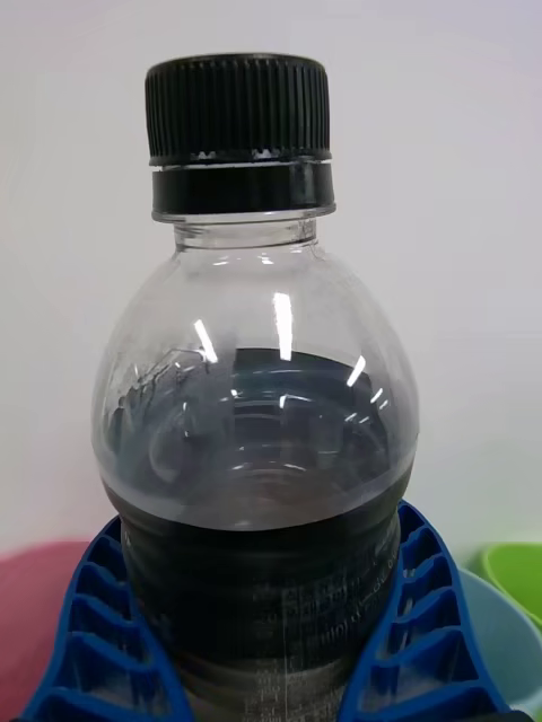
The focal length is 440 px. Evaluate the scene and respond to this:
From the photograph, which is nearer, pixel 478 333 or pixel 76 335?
pixel 76 335

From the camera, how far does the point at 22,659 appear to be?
0.315 metres

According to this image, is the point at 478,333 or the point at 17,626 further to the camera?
the point at 478,333

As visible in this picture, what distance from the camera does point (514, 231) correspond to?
1.247 ft

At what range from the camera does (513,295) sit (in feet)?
1.279

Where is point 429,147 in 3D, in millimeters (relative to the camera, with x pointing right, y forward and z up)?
(128, 352, 173)

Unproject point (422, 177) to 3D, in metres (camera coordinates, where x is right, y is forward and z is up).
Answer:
(0.124, 0.355, 0.150)

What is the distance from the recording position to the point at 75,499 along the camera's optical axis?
1.144ft

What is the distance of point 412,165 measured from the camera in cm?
35.2

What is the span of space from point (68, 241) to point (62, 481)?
183 millimetres

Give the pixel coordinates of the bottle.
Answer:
[260, 440]

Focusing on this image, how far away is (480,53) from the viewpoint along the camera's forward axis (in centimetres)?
34.8

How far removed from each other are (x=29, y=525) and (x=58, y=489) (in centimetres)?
3.7

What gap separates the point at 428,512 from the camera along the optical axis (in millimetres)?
412

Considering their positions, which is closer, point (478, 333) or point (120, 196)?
point (120, 196)

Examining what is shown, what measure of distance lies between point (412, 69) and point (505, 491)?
38.0 cm

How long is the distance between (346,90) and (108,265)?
22.1cm

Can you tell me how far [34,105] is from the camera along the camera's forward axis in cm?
29.5
